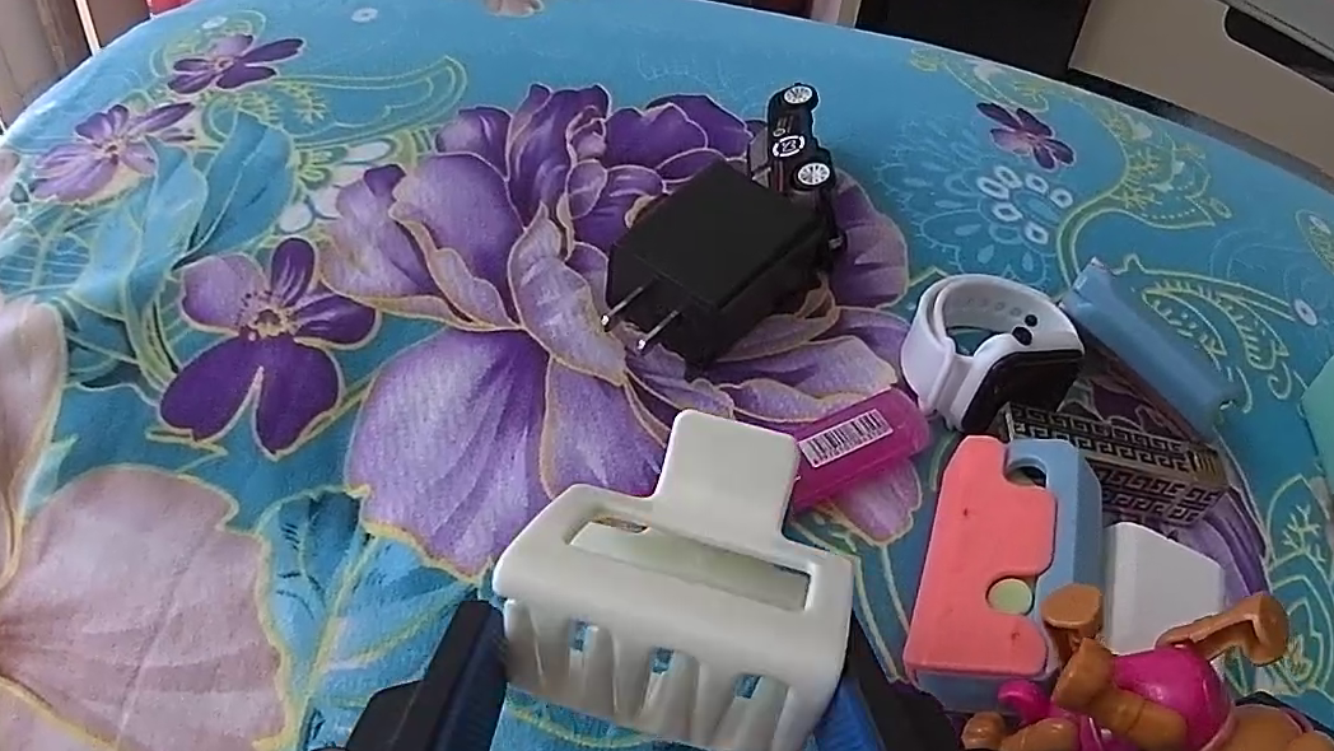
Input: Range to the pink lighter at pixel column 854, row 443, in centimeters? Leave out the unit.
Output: 19.1
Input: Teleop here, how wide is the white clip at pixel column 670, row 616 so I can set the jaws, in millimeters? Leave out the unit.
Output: 50
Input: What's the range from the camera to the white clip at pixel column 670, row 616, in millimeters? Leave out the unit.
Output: 104
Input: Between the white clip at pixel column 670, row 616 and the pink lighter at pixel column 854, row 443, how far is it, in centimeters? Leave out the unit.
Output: 10.2
